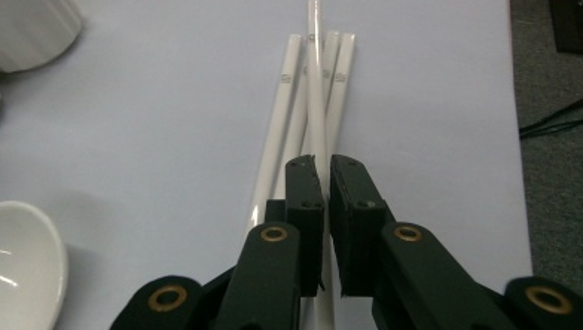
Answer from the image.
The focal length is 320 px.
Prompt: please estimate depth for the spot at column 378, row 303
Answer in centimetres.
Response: It's roughly 7.5 centimetres from the lens.

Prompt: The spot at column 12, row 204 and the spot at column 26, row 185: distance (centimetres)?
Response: Close to 4.1 centimetres.

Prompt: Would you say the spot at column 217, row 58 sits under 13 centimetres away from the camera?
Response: No.

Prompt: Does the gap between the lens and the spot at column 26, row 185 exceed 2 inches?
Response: Yes.

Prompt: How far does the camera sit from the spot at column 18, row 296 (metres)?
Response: I'd say 0.112 metres.

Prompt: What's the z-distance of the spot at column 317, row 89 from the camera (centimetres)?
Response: 14.6 centimetres, roughly.

